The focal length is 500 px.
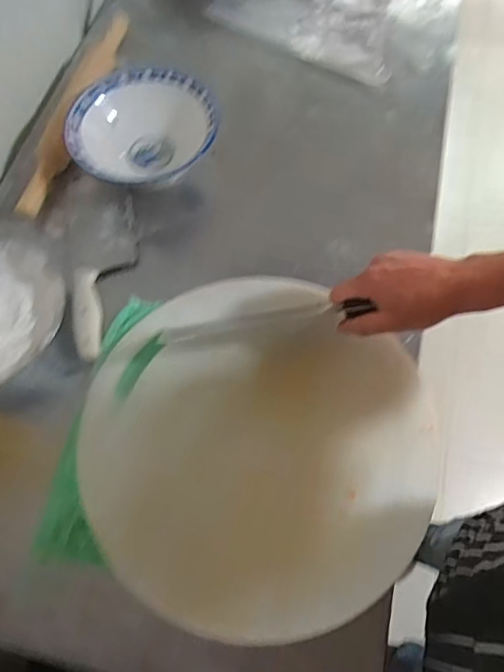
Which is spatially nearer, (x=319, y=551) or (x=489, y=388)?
(x=319, y=551)

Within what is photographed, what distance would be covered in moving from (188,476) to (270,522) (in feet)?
0.32

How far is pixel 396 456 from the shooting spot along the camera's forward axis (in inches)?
21.02

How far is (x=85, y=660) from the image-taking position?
1.549 feet

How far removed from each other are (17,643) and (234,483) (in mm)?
246

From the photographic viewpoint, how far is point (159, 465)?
533 millimetres

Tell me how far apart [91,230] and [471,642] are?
60.9cm

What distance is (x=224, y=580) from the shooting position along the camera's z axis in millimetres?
481

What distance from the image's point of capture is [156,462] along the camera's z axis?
0.53 meters

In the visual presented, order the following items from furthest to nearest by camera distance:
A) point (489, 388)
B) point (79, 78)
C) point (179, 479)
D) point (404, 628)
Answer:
point (404, 628) → point (79, 78) → point (489, 388) → point (179, 479)

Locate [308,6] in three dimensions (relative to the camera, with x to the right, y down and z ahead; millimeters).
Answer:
(96, -557, 840)

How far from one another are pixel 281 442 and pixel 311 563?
12.2 centimetres

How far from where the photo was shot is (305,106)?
2.530ft

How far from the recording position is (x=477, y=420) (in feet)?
2.11

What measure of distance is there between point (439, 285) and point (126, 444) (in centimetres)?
35.4

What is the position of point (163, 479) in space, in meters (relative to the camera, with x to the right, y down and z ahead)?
(-0.092, 0.149, 0.528)

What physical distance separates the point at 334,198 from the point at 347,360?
25.7 centimetres

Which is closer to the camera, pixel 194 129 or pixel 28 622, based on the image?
pixel 28 622

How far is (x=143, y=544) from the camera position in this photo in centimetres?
49.3

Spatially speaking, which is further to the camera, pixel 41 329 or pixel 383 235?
pixel 383 235

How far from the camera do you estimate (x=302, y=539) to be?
50.7 centimetres

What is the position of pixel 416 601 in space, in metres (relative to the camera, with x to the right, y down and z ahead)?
(0.363, 0.584, 1.115)

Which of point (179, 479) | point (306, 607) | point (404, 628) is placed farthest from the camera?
point (404, 628)
